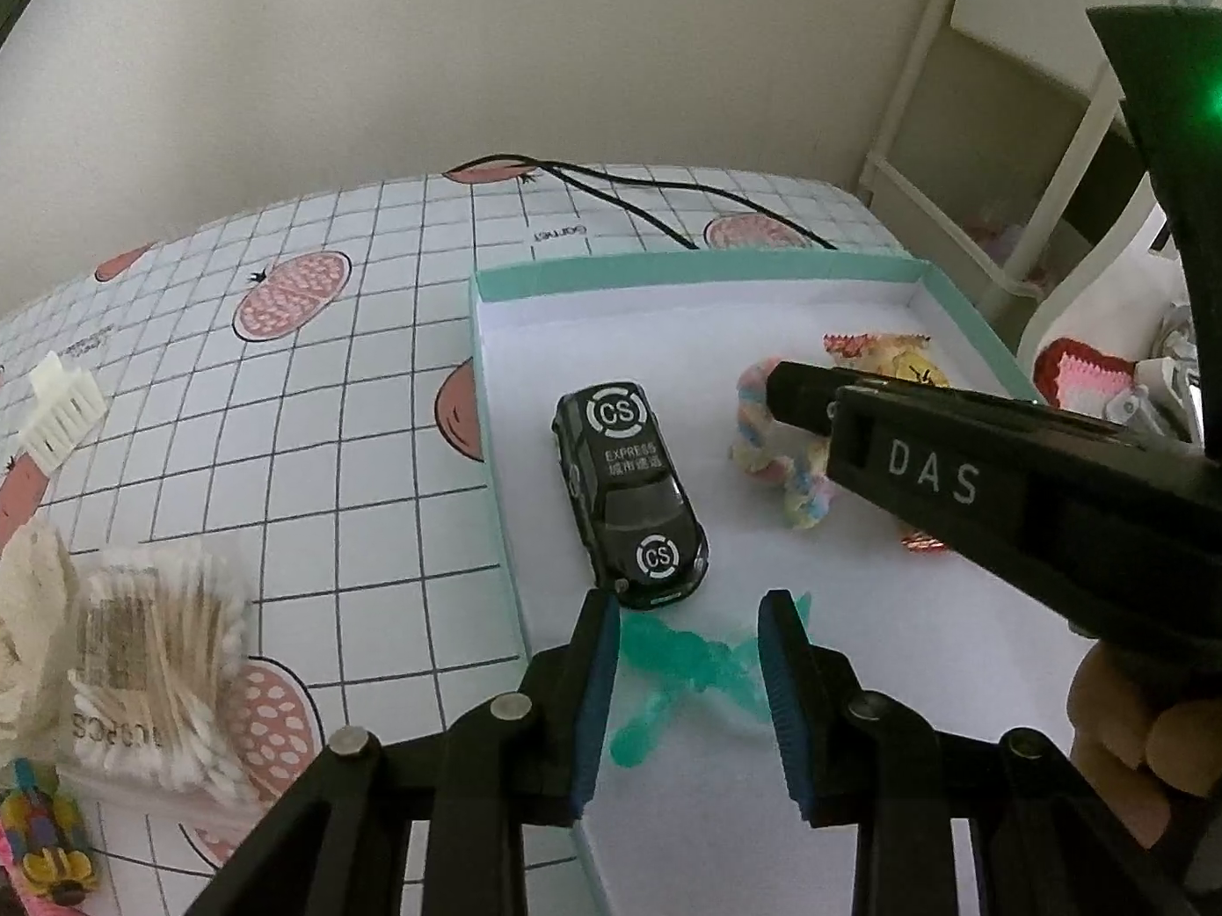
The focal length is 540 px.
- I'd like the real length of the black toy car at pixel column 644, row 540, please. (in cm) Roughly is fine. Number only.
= 7
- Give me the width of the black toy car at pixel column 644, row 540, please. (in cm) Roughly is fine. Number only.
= 3
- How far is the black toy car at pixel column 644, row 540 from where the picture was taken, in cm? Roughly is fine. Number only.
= 14
